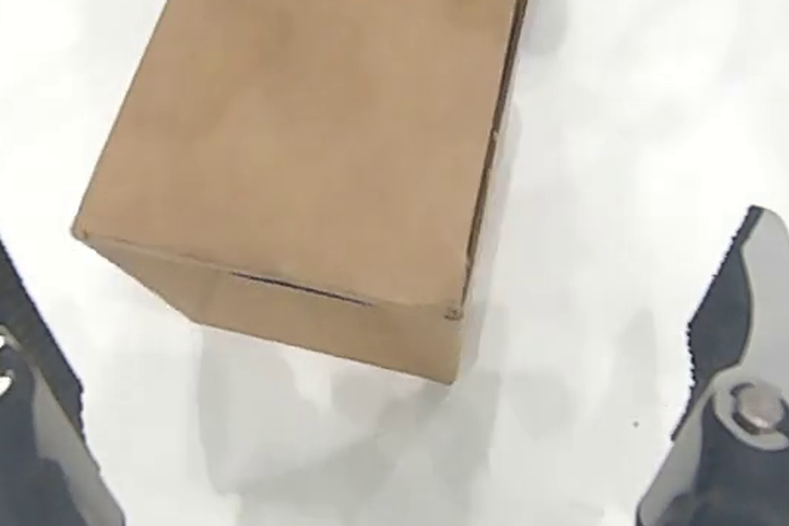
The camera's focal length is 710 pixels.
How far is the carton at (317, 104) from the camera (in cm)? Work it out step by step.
True size ≈ 8.1 cm
Opposite edges: (136, 71), (496, 138)
Size in the image = √((496 - 136)² + (138 - 71)²) = 366 px
Distance = focal length · true size / size in the image = 710 · 8.1 / 366 = 15.7 cm
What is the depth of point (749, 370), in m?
0.090
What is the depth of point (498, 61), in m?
0.150
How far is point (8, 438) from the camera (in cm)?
7.2
